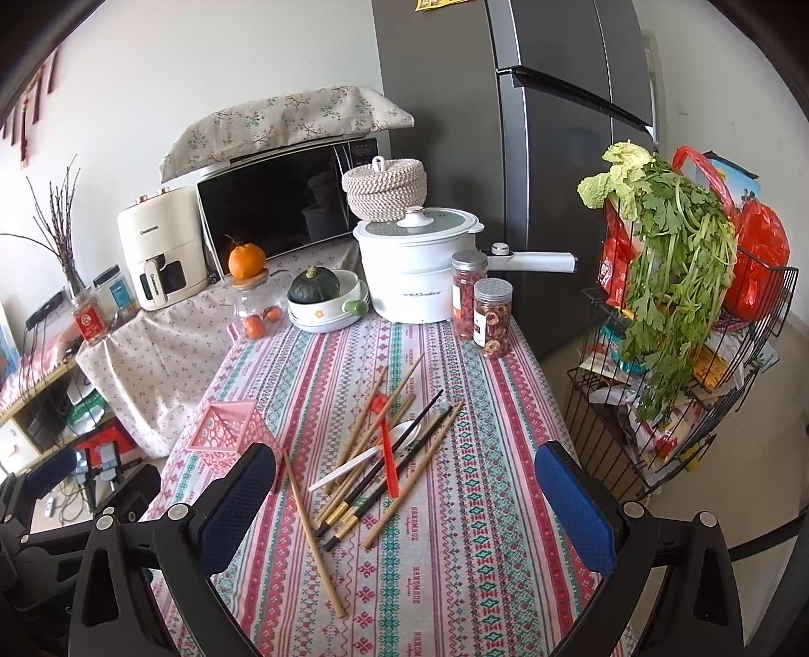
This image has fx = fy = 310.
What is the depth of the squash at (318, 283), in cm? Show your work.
Physical size ~ 9.9 cm
Edge pixels: (289, 287), (339, 281)
Apparent size = sqrt((339 - 289)**2 + (287 - 281)**2) = 50 px
Distance = focal length * physical size / apparent size = 310 * 9.9 / 50 = 61.4 cm
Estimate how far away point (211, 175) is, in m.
0.50
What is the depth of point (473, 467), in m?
0.34
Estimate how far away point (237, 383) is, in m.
0.50
